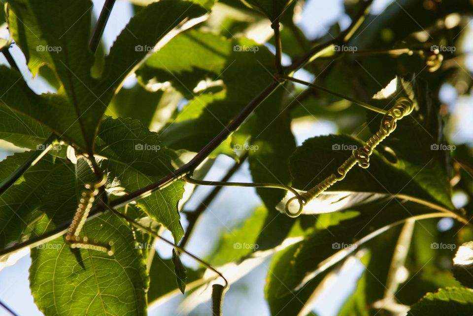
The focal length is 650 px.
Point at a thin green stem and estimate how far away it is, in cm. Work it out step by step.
Pixel: (167, 242)
Endpoints: (106, 205), (227, 281)
Apparent span = sqrt((227 - 106)^2 + (281 - 205)^2) = 143 px
True span: about 6.0 cm
Distance = focal length * true span / apparent span = 650 * 6.0 / 143 = 27.3 cm
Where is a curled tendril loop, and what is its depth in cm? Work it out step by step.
Pixel: (357, 154)
Endpoints: (290, 216), (412, 102)
Apparent span = sqrt((412 - 290)^2 + (216 - 102)^2) = 167 px
True span: about 6.7 cm
Distance = focal length * true span / apparent span = 650 * 6.7 / 167 = 26.1 cm
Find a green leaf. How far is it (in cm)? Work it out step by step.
Pixel: (357, 178)
Endpoints: (292, 156), (435, 185)
Apparent span = sqrt((435 - 292)^2 + (185 - 156)^2) = 146 px
True span: about 6.7 cm
Distance = focal length * true span / apparent span = 650 * 6.7 / 146 = 29.8 cm
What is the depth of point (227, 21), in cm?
41.7
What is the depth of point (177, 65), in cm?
34.2
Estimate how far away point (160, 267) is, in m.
0.35
